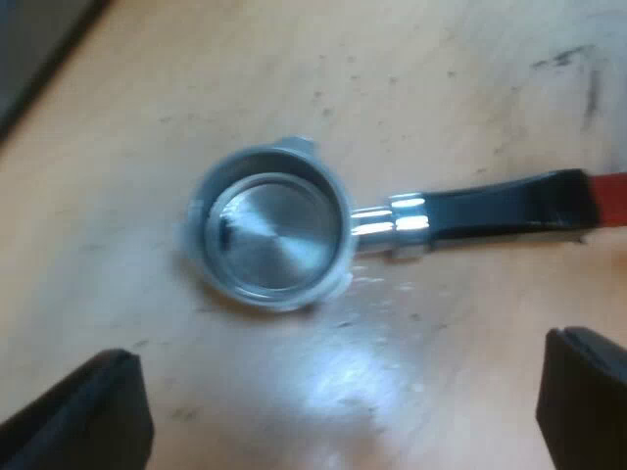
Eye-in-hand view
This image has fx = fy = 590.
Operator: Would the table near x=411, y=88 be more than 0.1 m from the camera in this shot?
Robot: yes
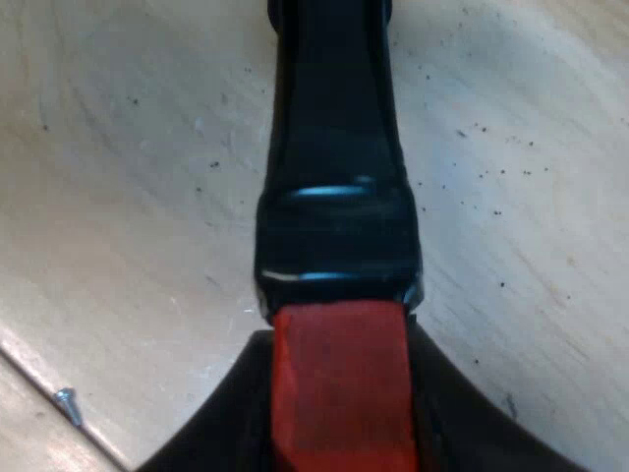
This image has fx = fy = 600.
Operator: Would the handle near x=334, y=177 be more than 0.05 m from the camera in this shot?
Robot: yes
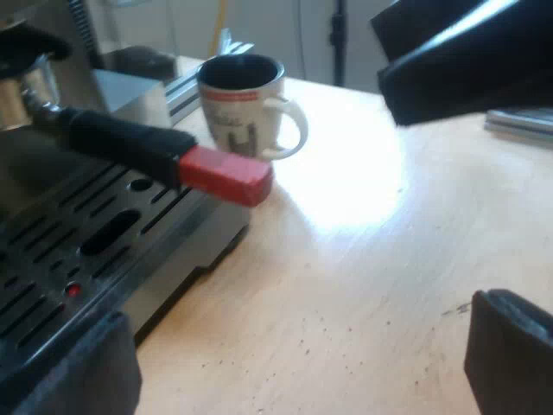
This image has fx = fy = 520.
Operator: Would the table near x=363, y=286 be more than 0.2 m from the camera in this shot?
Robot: yes
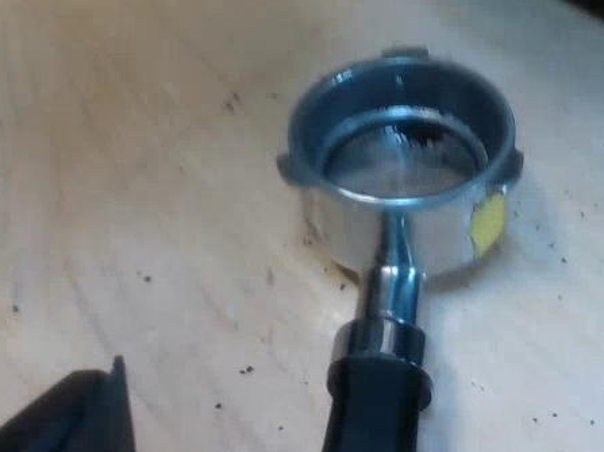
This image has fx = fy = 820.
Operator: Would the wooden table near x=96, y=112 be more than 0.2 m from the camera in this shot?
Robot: yes
